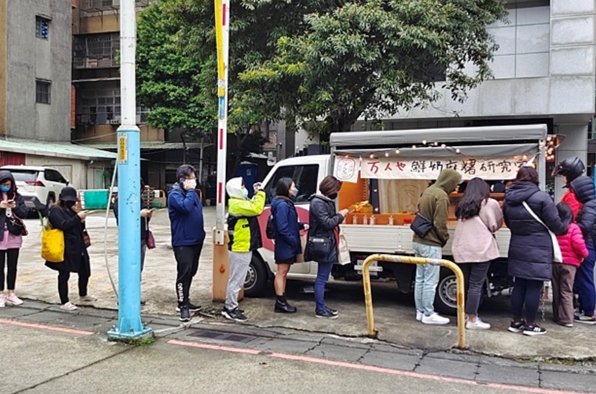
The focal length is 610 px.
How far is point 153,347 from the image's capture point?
592 cm

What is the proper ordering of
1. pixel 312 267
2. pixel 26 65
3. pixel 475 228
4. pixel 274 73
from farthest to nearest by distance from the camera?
1. pixel 26 65
2. pixel 274 73
3. pixel 312 267
4. pixel 475 228

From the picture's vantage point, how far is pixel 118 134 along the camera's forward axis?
6054 mm

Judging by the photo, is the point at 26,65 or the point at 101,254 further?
the point at 26,65

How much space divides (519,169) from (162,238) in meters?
10.6

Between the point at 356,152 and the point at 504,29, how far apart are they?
15.9 meters

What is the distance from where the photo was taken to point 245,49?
562 inches

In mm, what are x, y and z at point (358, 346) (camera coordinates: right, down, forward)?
(593, 1489, 6200)

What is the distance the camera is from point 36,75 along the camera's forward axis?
29.1 metres

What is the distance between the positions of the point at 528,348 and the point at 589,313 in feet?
5.31

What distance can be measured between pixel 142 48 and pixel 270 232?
857 inches

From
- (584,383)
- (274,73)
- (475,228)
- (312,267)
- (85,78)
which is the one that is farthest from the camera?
(85,78)

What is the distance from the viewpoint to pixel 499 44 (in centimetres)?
2147

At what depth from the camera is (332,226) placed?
704 centimetres

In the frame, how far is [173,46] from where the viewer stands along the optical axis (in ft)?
56.9

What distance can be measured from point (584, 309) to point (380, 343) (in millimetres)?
2738

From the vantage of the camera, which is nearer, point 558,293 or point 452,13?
point 558,293

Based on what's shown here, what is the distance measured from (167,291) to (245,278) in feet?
4.88

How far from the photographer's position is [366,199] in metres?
9.64

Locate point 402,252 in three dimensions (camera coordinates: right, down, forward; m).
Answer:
(1.27, 0.68, 7.64)

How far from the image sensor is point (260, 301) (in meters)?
8.14

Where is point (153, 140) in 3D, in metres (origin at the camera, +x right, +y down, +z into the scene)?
(-7.79, -3.04, 32.64)
